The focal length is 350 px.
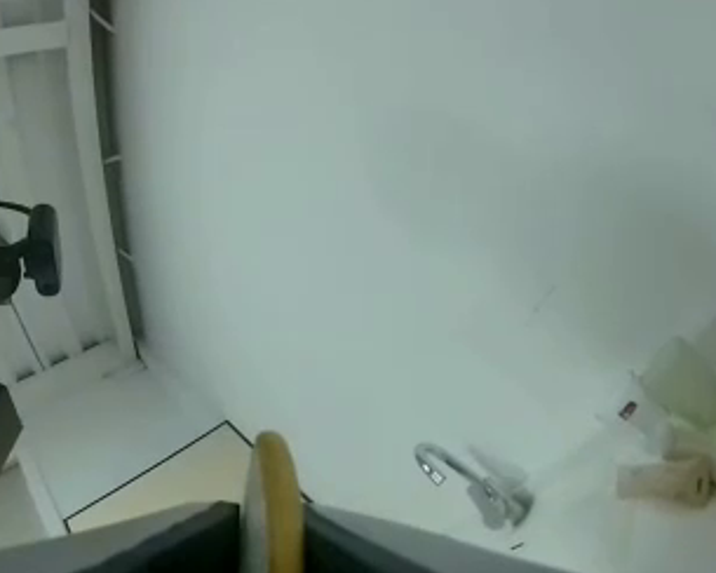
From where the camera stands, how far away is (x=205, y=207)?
41.01 inches

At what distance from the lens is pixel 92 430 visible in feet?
5.047

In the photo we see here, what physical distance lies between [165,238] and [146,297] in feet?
1.915

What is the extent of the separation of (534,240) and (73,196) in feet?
5.930

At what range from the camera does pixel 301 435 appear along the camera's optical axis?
3.759ft

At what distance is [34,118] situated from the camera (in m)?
1.010

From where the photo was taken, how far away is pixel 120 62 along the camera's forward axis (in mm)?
1056

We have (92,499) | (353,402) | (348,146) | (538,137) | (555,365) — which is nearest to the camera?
(538,137)

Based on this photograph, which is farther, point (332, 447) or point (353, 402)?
point (332, 447)

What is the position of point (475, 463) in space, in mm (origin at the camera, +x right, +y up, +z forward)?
(270, -375, 727)

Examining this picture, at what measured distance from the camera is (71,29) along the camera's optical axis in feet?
2.869

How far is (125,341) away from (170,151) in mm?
1461

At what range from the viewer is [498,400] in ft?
2.154

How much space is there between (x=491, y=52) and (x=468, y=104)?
0.083 m

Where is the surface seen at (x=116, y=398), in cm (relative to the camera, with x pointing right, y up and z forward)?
(-145.7, -67.5, 175.8)

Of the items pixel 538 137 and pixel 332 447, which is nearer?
pixel 538 137

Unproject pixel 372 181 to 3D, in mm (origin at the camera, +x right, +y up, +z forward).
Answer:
(30, 197, 675)

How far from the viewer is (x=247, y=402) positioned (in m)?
1.330

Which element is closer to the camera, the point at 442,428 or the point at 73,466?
the point at 442,428

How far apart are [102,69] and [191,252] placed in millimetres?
913

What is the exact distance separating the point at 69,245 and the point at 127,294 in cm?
47.3

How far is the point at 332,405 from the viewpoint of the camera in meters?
0.983

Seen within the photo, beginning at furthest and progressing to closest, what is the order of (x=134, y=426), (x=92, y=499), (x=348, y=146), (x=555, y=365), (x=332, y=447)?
1. (x=134, y=426)
2. (x=92, y=499)
3. (x=332, y=447)
4. (x=348, y=146)
5. (x=555, y=365)
